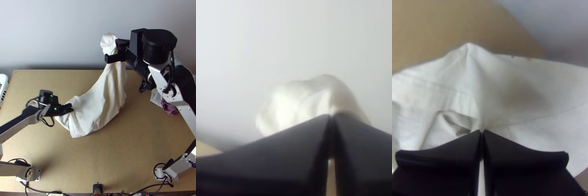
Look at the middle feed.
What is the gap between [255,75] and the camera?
0.733m

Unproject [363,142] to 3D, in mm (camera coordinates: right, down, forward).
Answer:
(17, 11, 66)

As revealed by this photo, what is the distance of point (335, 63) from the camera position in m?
0.567

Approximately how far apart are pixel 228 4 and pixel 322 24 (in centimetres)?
27.6

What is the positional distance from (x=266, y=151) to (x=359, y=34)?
18.77 inches

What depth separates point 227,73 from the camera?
2.621ft

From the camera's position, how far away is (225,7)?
0.670 meters

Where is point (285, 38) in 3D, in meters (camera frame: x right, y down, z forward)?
(-0.021, -0.134, 0.609)

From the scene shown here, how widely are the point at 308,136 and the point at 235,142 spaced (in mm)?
945

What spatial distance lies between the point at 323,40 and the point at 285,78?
15.8 centimetres

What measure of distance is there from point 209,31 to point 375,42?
1.619 feet

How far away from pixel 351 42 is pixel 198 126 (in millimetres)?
818

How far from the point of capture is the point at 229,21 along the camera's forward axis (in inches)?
26.96

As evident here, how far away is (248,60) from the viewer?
71.7 centimetres

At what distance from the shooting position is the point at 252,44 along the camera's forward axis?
67.8 cm

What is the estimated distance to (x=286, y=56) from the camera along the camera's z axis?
0.636 meters

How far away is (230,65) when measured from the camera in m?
0.771

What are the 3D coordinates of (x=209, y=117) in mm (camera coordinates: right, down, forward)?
(-322, 80, 1001)
